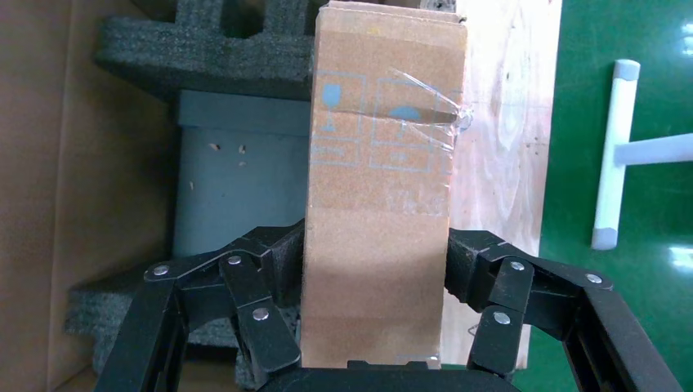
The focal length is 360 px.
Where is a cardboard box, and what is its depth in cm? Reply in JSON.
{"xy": [383, 118], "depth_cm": 12.1}
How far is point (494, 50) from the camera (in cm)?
35.6
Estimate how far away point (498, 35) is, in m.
0.354
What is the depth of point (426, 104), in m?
0.122
